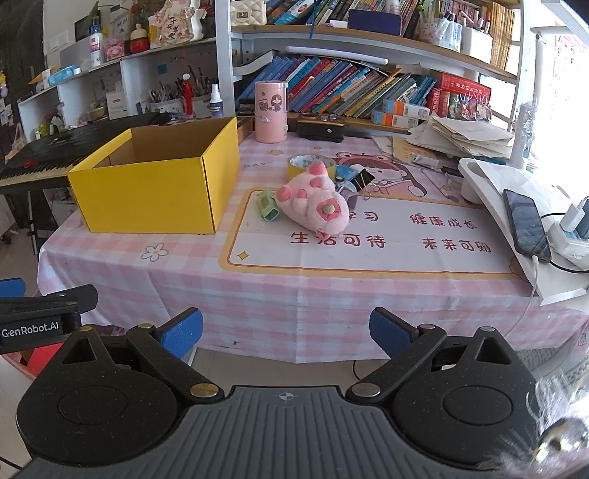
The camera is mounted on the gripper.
At its longest, the pink plush toy measures roughly 10 cm.
Width-wise, the pink plush toy comes in at 7 cm.
The black case at x=320, y=128 has a depth from the camera of 68 cm.
The depth of the pink cylindrical tin is 63 cm.
Comparing the small green case at x=268, y=206 and the pink plush toy, the smaller distance from the camera belongs to the pink plush toy.
